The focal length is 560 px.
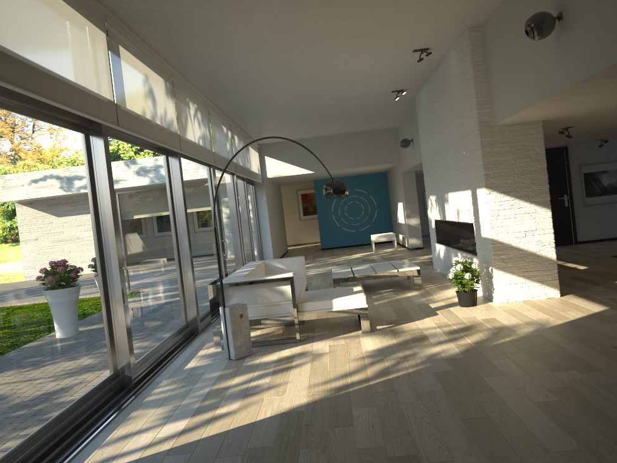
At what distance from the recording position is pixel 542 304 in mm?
5875

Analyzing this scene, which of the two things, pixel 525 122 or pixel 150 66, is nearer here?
pixel 150 66

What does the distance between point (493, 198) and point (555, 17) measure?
2343mm

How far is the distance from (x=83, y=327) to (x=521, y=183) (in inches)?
182

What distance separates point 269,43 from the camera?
5.83 m

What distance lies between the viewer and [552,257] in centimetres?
612

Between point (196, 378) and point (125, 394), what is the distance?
556 millimetres

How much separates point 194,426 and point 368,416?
1.09m

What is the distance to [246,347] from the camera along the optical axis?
508 cm

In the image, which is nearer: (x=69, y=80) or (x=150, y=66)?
(x=69, y=80)

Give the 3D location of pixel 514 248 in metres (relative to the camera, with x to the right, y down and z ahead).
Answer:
(2.27, 0.19, 6.13)

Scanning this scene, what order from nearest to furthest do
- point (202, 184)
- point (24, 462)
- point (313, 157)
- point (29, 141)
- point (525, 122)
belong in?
1. point (24, 462)
2. point (29, 141)
3. point (525, 122)
4. point (202, 184)
5. point (313, 157)

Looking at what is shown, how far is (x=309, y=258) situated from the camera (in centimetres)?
1491

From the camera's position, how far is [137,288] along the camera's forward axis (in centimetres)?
493

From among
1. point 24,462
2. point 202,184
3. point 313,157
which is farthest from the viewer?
point 313,157

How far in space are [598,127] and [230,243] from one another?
5741mm

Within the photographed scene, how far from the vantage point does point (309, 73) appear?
7.27 m

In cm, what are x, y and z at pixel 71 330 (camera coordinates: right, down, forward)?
(-163, 68, 384)

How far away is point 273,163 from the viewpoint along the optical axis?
45.6ft

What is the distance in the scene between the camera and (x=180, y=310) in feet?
20.2

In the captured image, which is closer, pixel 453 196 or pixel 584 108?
pixel 584 108

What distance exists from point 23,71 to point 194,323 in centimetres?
380

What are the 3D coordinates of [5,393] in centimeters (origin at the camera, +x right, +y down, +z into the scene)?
(-164, 88, 303)
